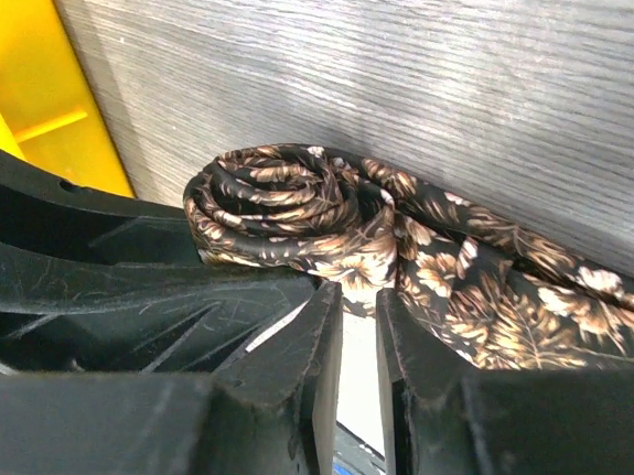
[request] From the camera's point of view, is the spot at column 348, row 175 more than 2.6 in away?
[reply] yes
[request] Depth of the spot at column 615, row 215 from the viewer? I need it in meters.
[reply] 0.107 m
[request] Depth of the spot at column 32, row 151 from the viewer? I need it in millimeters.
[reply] 273 mm
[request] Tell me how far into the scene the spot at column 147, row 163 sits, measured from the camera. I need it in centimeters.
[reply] 29.6 cm
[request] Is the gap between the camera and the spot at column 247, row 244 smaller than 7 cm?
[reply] no
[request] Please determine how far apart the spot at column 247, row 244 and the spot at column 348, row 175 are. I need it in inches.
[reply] 1.5 in
